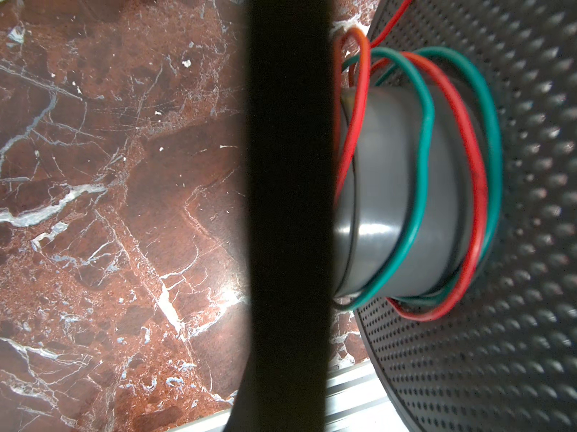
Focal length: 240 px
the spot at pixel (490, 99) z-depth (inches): 2.8
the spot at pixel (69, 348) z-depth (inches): 8.4
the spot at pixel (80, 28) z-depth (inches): 6.7
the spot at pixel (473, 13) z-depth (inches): 3.1
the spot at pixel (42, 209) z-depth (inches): 7.4
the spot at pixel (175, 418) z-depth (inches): 9.4
